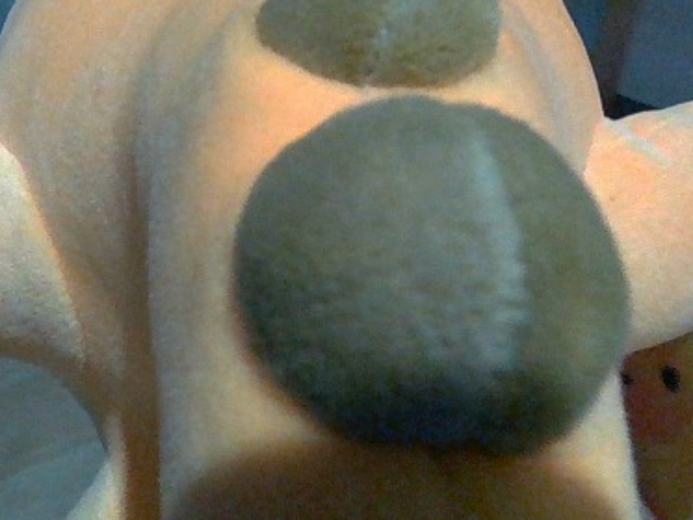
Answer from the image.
(1) Now determine: the orange-yellow plush animal at (x=307, y=234) or the point at (x=47, y=195), which is farther from the camera? Answer in a sentence.
Solution: The point at (x=47, y=195) is the farther one.
(2) does the point at (x=91, y=355) exceed 40 mm in distance from the camera
(Y/N)
Solution: Y.
(3) camera to the point at (x=686, y=234) distance pls
Report lengths in mm. Answer in a sentence.
Solution: It's about 128 mm away.
(4) what is distance of the point at (x=23, y=225) to the camera
Report lengths in mm. Answer in a sentence.
Solution: It's 105 mm away.
(5) Need depth of the point at (x=649, y=117) from the camera. Report lengths in mm. Tell me briefly.
Solution: Roughly 139 mm.
(6) What's the depth to the point at (x=99, y=106), in mm? Tell me briefly.
Solution: Somewhere near 94 mm.
(7) Checking: how far is the point at (x=370, y=82) from my camera right now, in mm? Answer in a sentence.
Solution: The point at (x=370, y=82) sits about 57 mm away.
